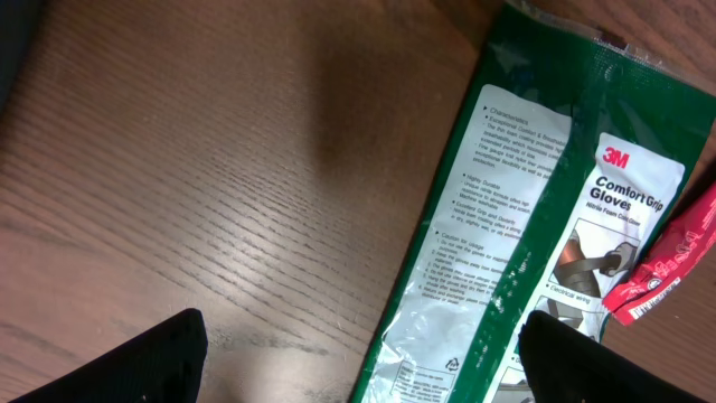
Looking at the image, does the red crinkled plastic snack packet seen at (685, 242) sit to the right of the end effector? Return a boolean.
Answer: true
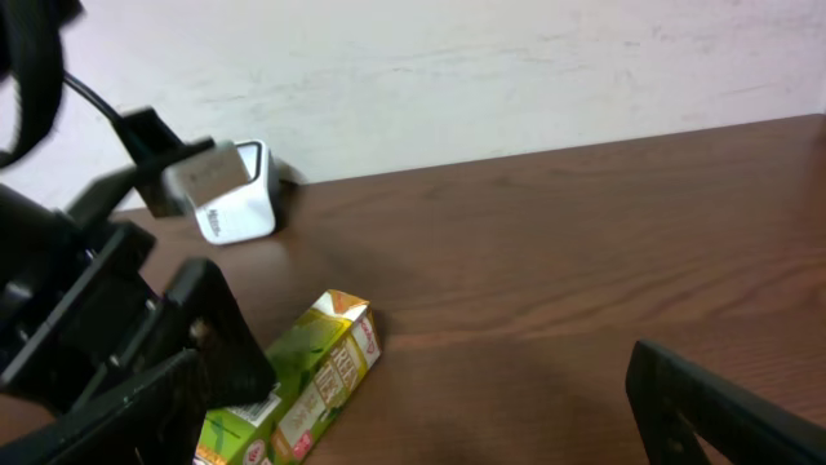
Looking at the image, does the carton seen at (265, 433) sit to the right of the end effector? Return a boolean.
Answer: false
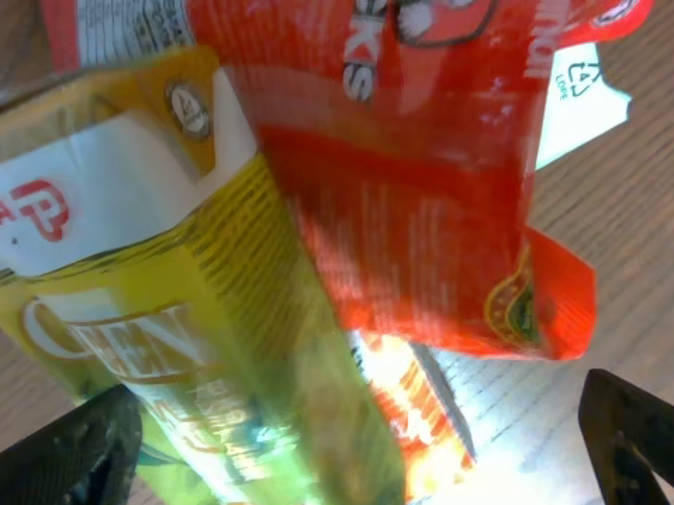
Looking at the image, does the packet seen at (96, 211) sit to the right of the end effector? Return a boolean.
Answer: false
